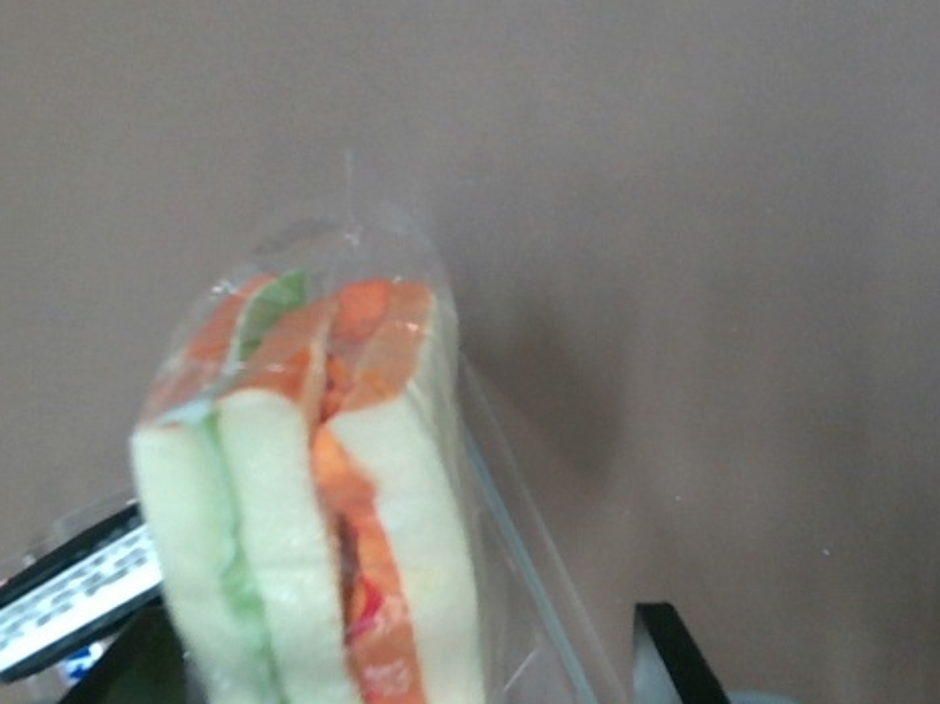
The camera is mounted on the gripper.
Question: What lateral offset separates the sandwich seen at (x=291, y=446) from the gripper's fingertips?
Answer: 1.7 cm to the left

